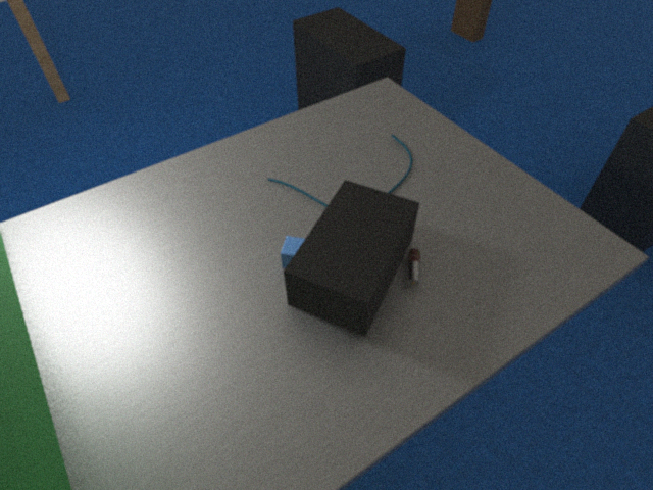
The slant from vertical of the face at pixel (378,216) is 90 degrees.
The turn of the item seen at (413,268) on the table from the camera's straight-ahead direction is 9 degrees.
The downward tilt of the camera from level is 49 degrees.
